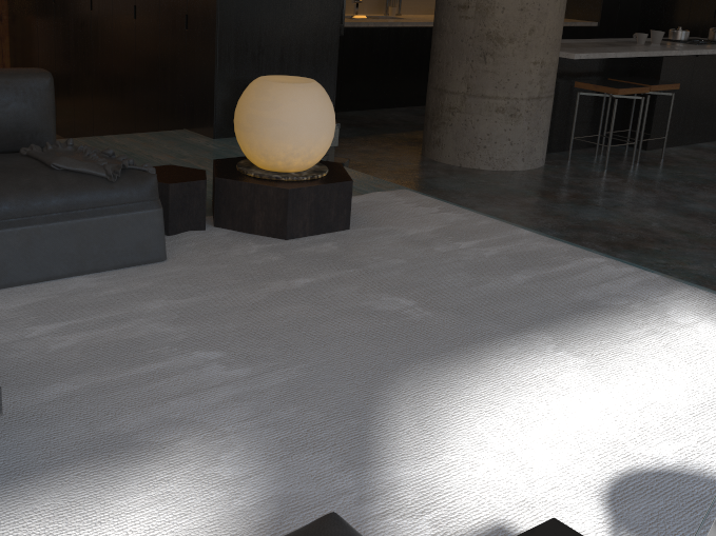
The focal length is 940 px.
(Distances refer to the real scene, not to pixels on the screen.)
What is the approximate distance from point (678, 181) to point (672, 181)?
0.06 meters

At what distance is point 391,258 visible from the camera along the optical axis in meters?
3.90

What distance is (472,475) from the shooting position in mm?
2338

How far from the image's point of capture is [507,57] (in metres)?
7.52

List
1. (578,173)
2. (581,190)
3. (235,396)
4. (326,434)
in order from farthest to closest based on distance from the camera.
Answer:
(578,173), (581,190), (235,396), (326,434)

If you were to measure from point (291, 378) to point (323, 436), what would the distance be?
352 mm

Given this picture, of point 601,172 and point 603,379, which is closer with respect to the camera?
point 603,379

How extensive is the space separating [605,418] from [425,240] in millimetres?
1645

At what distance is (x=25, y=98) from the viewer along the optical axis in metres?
3.67

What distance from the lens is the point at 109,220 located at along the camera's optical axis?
3460 millimetres

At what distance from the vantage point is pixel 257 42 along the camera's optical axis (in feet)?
19.8

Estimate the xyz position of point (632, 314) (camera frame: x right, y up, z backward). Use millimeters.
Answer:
(1010, -170, -3507)

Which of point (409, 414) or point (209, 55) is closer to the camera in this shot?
point (409, 414)

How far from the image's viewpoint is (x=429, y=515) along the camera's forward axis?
216 centimetres

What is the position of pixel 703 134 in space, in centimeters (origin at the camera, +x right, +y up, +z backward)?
(352, 137, -968)

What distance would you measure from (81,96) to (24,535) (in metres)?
6.07

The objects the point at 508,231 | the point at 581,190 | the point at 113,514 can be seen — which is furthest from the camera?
the point at 581,190

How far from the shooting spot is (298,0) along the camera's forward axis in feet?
20.2

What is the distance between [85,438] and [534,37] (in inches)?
237

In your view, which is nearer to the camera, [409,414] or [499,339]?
[409,414]

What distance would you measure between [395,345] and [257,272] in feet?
2.66

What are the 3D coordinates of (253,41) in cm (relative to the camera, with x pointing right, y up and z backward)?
(-68, 147, -601)

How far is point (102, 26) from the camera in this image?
7009mm
